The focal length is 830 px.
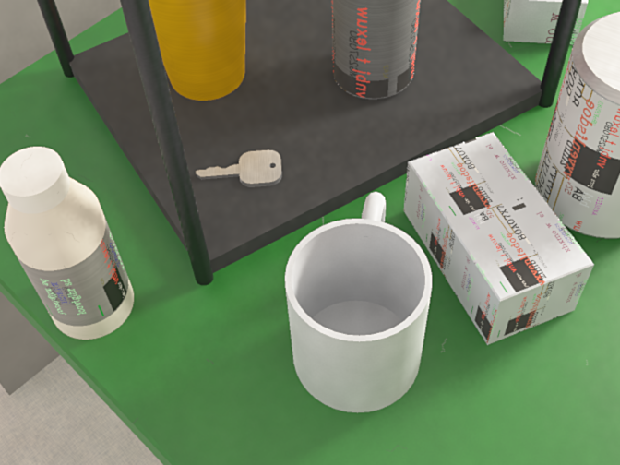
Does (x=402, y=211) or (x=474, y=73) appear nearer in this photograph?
(x=402, y=211)

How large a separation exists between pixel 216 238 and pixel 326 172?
8.0 centimetres

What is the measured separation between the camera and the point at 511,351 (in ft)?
1.46

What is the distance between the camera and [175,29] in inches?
19.31

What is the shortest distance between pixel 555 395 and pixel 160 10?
305 millimetres

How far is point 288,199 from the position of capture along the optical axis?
0.50 meters

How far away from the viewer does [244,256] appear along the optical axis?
488 mm

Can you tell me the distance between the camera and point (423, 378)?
439 mm

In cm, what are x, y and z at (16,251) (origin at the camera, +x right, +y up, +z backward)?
(-14.3, -0.9, -39.9)

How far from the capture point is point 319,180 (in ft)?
1.65

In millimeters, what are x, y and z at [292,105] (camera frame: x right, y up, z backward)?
(-12, 83, -541)

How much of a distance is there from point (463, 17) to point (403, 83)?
8.7 centimetres

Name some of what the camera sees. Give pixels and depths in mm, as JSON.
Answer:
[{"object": "mug", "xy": [358, 300], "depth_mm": 463}, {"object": "bottle", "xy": [65, 244], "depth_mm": 393}, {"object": "key", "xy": [250, 169], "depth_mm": 506}, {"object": "can", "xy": [619, 125], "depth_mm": 413}]

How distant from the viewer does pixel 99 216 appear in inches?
16.00

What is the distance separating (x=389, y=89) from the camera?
53.2cm

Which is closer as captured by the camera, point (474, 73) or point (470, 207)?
point (470, 207)

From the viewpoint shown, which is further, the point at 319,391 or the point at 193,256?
the point at 193,256

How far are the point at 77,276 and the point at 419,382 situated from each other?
185 millimetres
